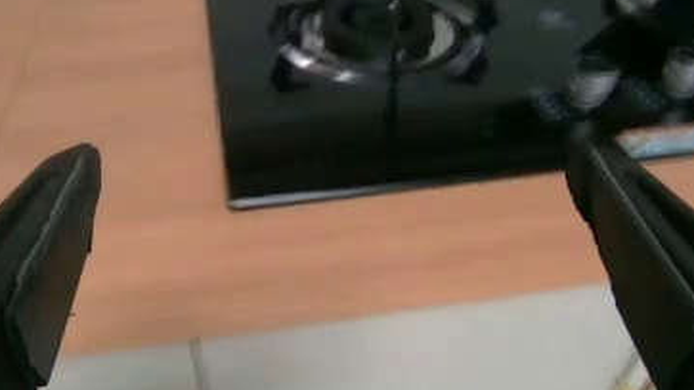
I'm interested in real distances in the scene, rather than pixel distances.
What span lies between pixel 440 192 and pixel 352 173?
2.78 inches

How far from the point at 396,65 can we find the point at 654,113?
23.5 centimetres

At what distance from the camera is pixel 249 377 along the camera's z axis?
47.1 cm

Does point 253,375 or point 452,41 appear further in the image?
point 452,41

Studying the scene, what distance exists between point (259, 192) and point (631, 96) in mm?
364

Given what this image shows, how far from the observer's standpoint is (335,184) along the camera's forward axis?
0.49 metres

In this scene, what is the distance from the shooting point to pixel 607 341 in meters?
0.57

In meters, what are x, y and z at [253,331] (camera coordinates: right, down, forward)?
(-0.062, 0.089, 0.409)

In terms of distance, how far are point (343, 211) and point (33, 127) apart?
287 mm

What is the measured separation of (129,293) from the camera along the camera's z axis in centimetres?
40.9

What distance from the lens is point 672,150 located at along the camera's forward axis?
0.55 meters

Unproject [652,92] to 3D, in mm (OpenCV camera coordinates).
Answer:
(285, -96, 608)

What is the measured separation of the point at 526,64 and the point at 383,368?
33.6cm

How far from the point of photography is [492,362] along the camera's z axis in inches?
21.35

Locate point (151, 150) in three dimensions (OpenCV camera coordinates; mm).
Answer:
(-165, -38, 514)

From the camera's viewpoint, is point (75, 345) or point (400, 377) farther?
point (400, 377)

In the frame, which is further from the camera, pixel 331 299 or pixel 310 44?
pixel 310 44

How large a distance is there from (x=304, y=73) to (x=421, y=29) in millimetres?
137

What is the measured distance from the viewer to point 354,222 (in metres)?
0.47

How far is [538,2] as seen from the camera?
0.73 meters

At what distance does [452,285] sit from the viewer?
0.44 meters
